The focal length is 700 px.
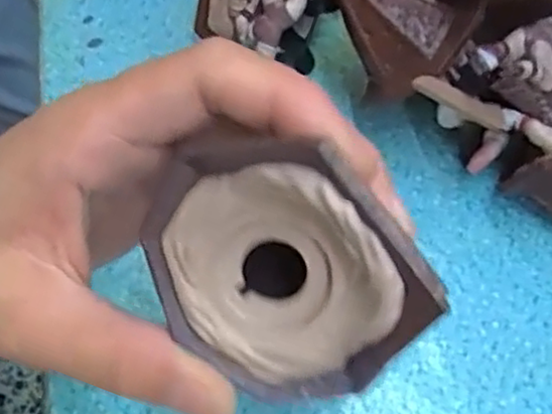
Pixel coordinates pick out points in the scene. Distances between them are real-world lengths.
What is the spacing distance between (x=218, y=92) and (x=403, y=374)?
0.158m

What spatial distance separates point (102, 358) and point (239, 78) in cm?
7.4

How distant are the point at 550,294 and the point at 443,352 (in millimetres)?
49

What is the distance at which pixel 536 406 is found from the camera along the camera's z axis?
26.6 cm

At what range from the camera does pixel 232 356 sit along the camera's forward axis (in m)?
0.167

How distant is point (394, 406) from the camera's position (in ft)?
0.867

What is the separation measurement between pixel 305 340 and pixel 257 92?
0.058 metres

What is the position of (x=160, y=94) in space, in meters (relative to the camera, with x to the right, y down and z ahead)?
(-0.026, -0.026, 0.155)

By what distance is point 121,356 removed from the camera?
16.6 cm

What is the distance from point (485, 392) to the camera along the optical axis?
0.878 feet

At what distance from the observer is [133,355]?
166mm

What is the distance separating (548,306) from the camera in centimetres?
28.3

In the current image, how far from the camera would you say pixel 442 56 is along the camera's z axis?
276mm

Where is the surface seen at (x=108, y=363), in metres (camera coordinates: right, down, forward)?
(-0.041, 0.037, 0.167)

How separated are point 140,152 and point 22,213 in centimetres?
3.5

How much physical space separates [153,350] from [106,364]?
0.013 metres

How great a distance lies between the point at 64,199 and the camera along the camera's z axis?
0.548ft

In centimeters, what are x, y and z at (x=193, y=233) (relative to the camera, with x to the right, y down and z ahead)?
(-1.9, 0.6, 16.0)
